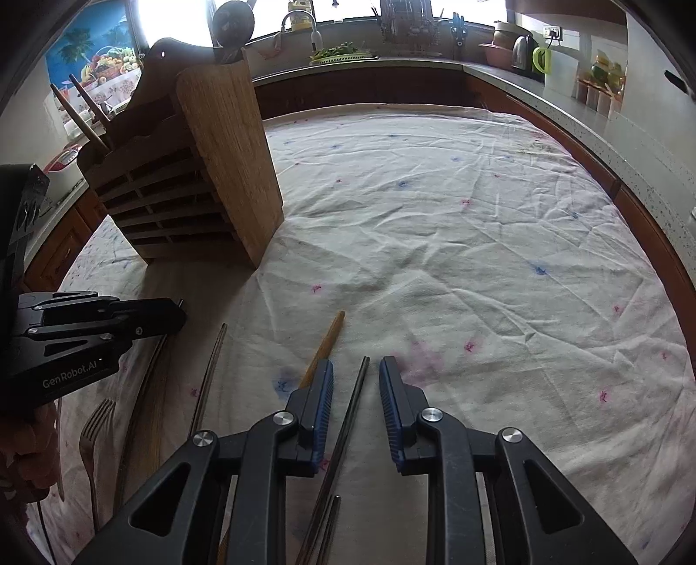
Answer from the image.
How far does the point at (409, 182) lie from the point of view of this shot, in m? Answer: About 0.217 m.
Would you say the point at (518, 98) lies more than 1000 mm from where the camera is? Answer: No
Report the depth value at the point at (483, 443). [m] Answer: 0.068 m.
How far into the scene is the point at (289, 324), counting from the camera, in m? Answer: That's 0.148 m.
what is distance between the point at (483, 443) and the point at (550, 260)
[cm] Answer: Roughly 14.9 cm.
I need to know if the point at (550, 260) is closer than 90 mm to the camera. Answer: No
